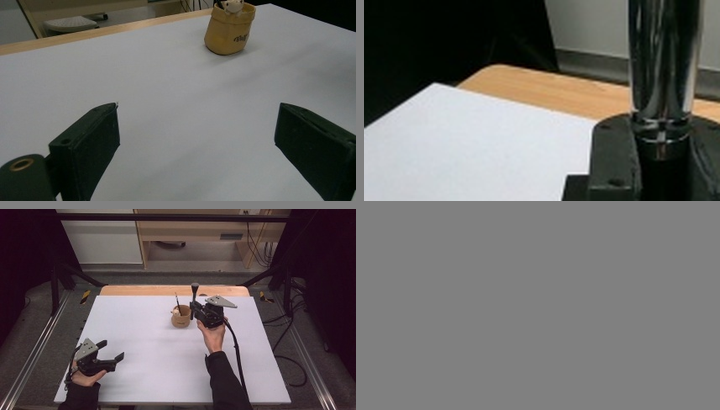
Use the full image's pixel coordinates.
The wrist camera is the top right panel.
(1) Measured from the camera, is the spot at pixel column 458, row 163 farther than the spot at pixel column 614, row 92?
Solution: Nope
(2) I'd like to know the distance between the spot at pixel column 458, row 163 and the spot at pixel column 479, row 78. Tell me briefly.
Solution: Looks like 21.8 cm.
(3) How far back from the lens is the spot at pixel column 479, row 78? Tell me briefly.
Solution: 64.9 cm from the camera.
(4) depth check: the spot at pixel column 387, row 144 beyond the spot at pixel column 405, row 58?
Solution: Nope
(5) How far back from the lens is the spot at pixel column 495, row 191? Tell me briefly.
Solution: It's roughly 40.1 cm from the lens.
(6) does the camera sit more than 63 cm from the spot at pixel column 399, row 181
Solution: Nope
